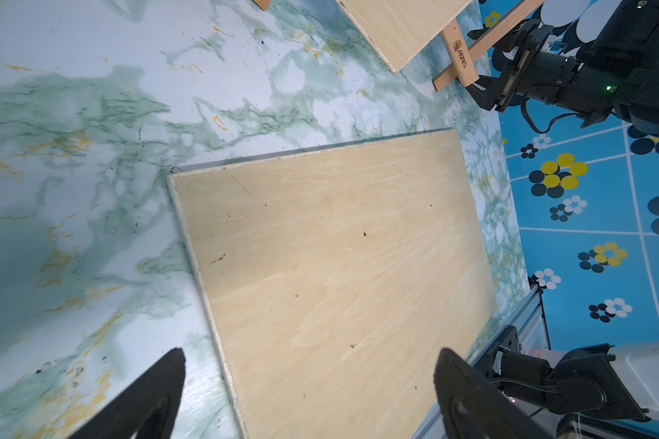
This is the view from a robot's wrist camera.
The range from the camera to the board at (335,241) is 25.1 centimeters.
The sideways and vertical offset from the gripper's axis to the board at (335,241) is 3.0 centimeters right and 4.5 centimeters down.
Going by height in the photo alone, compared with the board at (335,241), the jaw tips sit lower.
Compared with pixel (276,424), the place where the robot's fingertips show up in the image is higher.
